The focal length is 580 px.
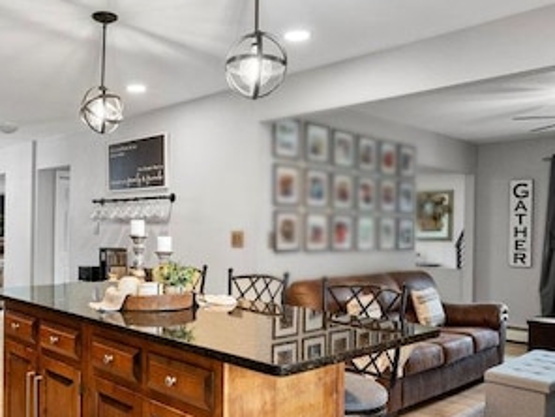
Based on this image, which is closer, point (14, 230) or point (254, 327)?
point (254, 327)

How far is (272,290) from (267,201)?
753 millimetres

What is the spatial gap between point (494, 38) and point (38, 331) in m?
3.10

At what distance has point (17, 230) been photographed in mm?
7762

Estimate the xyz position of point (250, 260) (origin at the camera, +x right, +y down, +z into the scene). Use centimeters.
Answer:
(-25, 44, 493)

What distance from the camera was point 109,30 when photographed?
360 cm

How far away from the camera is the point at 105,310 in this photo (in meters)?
2.44

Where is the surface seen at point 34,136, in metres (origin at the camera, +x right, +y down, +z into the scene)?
(-3.16, -0.94, 7.13)

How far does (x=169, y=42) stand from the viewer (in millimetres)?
3851

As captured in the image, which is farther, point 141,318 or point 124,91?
point 124,91

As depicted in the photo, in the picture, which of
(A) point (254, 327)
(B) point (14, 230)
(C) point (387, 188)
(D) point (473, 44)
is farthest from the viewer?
(B) point (14, 230)

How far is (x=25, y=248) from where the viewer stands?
7.52 m

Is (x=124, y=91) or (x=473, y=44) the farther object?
(x=124, y=91)

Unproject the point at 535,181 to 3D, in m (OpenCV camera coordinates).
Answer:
(3.03, -0.31, 7.62)

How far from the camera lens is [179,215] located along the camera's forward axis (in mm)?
5554

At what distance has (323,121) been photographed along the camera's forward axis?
5481 millimetres

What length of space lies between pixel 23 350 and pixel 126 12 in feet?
6.51

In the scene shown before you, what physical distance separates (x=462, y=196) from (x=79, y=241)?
495 centimetres

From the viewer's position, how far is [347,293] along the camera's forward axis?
16.6 feet

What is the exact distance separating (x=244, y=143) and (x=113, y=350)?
310cm

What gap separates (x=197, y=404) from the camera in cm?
184

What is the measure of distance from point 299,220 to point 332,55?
159 cm

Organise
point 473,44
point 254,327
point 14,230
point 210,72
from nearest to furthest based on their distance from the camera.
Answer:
point 254,327
point 473,44
point 210,72
point 14,230
